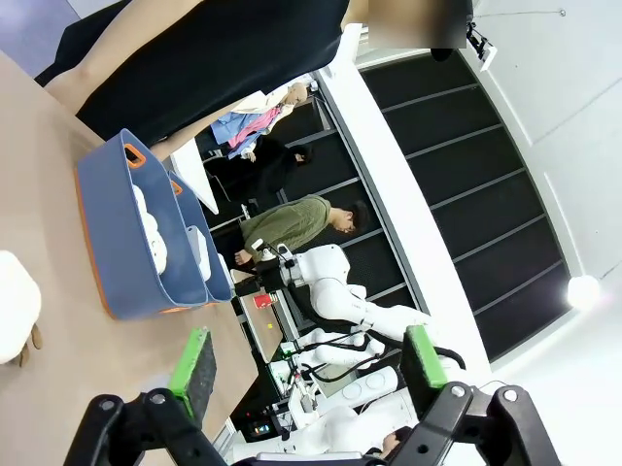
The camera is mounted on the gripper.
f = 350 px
The z-distance from the camera to point <585, 155> is 4.01 m.
Seen from the camera, point <548, 23> lies at a depth of 3.48 m.
Point <376, 90> appears at a camera distance of 5.57 m.
The depth at point <586, 101> is 3.56 m.
